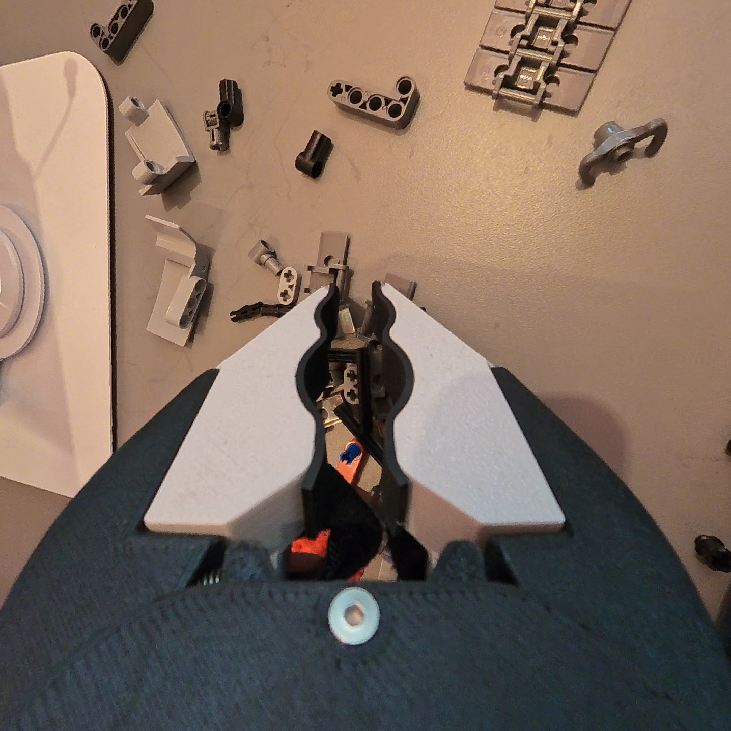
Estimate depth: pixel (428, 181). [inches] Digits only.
5.6

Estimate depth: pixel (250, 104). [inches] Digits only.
6.3

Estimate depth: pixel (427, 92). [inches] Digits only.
5.4

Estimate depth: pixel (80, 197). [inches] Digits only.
7.7

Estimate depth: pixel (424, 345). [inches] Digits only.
4.0

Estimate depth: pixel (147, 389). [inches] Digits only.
8.0

